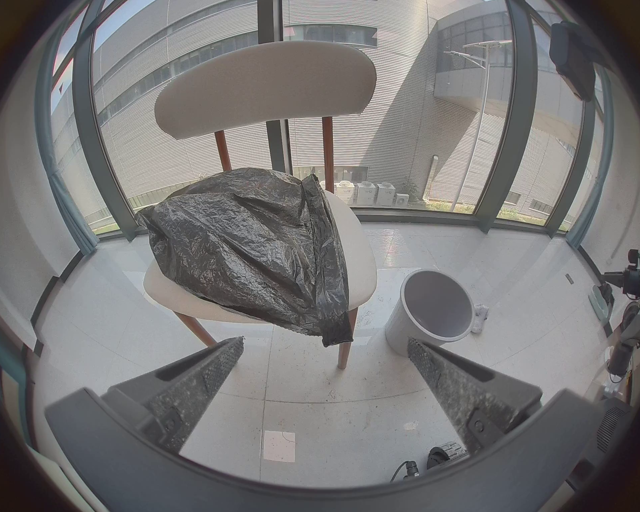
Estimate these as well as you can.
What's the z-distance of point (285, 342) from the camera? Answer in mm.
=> 563mm.
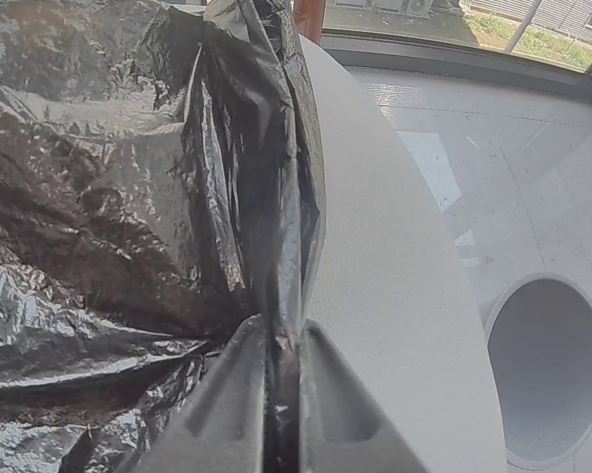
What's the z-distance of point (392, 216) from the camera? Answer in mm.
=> 122mm.
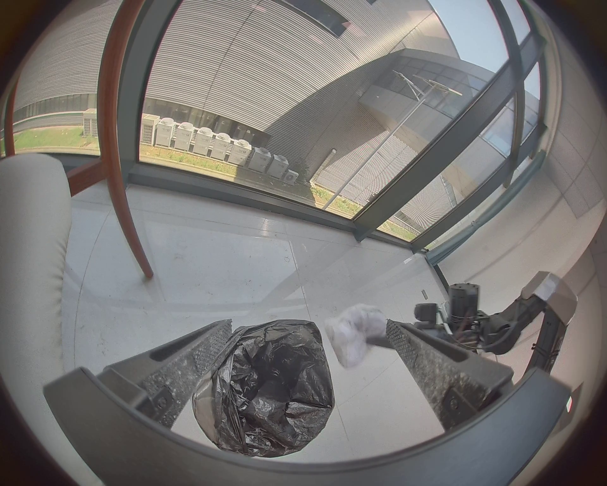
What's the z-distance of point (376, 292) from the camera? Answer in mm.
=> 1006mm.
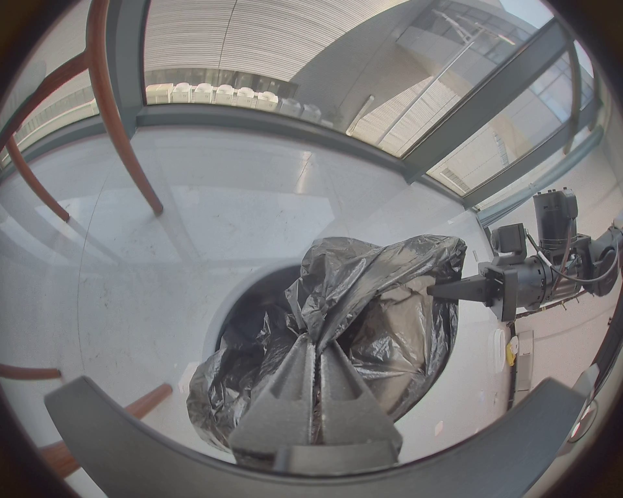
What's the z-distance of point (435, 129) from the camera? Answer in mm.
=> 727mm.
